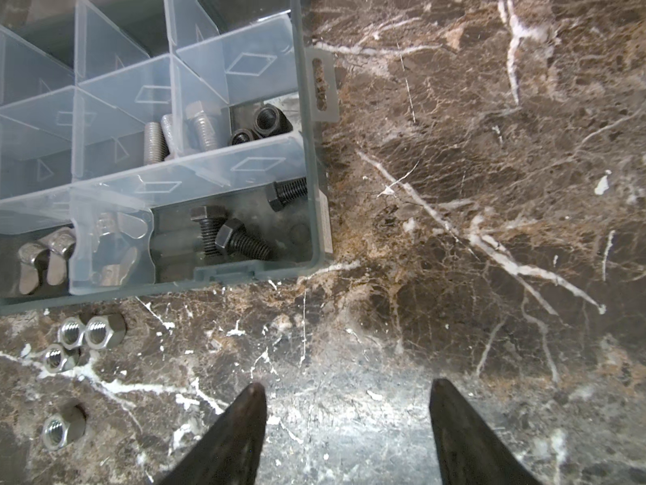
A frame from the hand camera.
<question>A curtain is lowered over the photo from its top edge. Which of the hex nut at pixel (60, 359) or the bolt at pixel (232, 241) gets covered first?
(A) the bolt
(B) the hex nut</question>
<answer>(A) the bolt</answer>
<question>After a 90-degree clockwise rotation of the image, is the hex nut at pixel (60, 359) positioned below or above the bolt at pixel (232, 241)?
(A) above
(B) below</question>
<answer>(A) above</answer>
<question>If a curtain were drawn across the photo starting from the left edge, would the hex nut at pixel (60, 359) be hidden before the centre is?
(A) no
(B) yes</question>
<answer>(B) yes</answer>
